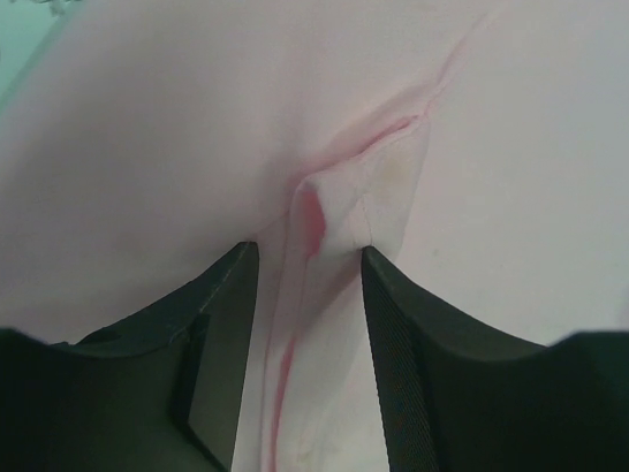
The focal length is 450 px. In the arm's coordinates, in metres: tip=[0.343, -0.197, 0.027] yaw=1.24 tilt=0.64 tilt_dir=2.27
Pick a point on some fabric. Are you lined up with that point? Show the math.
Fabric: at (451, 94)
Going straight down, the gripper lands at: (297, 244)
Offset right in the image ≈ 0.058 m
Offset up in the image ≈ 0.049 m
Image right, in the arm's axes = (cos(yaw), sin(yaw)) = (cos(1.24), sin(1.24)) = (0.325, 0.946)
Image up, in the arm's axes = (-sin(yaw), cos(yaw)) = (-0.946, 0.325)
Move = offset right × image right + offset up × image up = 0.058 × (0.325, 0.946) + 0.049 × (-0.946, 0.325) = (-0.028, 0.071) m
Goal = tip + move = (0.343, -0.197) + (-0.028, 0.071) = (0.315, -0.126) m
Length of the move = √((-0.028)² + 0.071²) = 0.076 m
Lined up (within 0.02 m)? 0.076 ≥ 0.02, so no
